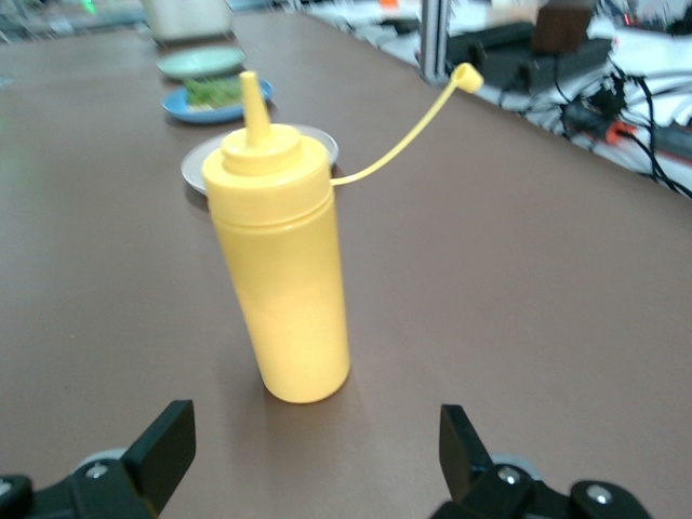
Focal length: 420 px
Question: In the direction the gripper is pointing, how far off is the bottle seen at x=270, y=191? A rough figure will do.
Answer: around 1 in

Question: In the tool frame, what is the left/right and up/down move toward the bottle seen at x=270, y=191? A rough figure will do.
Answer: left: 1 in / up: 3 in

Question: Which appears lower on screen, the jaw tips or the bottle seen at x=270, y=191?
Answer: the jaw tips

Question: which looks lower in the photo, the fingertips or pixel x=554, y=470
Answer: pixel x=554, y=470

